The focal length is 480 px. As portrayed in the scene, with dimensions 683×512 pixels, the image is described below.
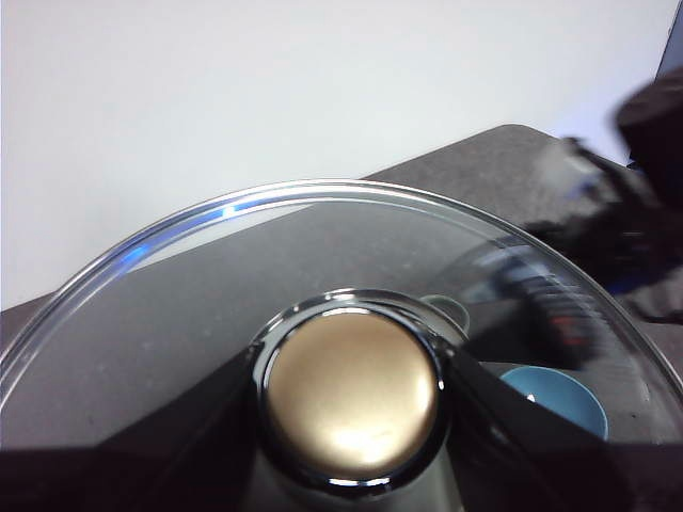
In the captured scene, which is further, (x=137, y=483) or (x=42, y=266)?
(x=42, y=266)

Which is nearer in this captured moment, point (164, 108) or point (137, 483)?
point (137, 483)

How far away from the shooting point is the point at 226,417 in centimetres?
9.6

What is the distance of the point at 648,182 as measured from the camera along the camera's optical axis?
0.303 meters

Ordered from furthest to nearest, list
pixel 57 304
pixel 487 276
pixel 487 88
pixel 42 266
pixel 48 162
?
pixel 487 88 → pixel 42 266 → pixel 48 162 → pixel 487 276 → pixel 57 304

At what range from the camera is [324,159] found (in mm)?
957

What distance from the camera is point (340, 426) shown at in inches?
3.69

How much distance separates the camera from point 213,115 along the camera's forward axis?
0.784m

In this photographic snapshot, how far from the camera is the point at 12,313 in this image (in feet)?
2.489

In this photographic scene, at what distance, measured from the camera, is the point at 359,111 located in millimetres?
938

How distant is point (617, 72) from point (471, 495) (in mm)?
1548

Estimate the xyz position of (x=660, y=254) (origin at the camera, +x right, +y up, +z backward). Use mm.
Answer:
(194, 1, -305)

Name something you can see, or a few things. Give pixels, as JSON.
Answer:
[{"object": "blue ribbed bowl", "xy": [555, 398]}]

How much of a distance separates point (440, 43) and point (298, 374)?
3.209 ft

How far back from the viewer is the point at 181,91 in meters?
0.735

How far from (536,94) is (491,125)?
148mm

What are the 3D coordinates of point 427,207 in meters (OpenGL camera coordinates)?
(0.031, 0.020, -0.195)

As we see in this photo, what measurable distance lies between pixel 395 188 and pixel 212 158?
2.265 feet
